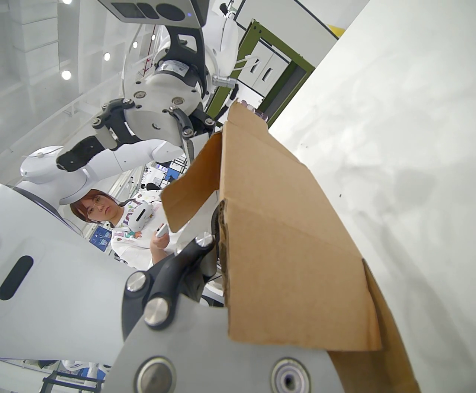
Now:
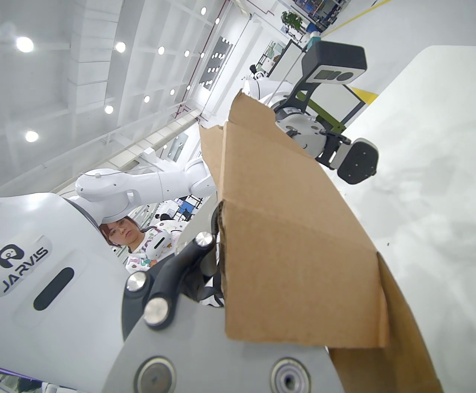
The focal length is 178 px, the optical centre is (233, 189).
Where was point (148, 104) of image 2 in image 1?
[110, 62]
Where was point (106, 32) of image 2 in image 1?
out of view
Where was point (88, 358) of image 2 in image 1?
[69, 333]
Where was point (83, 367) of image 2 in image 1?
[66, 342]
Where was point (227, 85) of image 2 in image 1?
hidden
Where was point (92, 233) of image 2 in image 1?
[45, 218]
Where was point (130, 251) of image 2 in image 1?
[112, 226]
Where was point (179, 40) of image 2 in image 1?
out of view
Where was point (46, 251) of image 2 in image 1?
out of view
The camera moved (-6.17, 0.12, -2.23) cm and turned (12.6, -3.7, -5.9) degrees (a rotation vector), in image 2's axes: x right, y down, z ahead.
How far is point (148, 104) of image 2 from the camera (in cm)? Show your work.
Same point in image 1: (110, 62)
Lens distortion: too large to triangulate
Depth ≈ 579.4 cm
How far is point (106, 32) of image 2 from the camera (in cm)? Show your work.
Same point in image 1: out of view, so can't triangulate
Depth ≈ 341.7 cm
